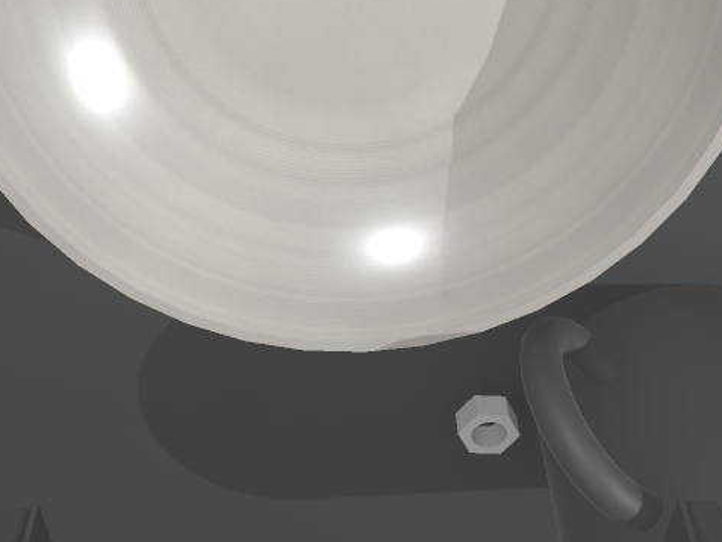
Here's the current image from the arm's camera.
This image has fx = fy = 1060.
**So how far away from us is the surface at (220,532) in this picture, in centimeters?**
Maybe 35.0 cm.

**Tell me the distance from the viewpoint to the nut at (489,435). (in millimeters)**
318 mm or so.

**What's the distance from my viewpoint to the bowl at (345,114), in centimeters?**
I'd say 25.0 cm.

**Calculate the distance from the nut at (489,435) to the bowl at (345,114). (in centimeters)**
Close to 11.8 cm.

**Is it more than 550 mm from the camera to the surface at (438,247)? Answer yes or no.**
no

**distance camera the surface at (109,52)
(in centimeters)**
It's about 23.3 cm away.

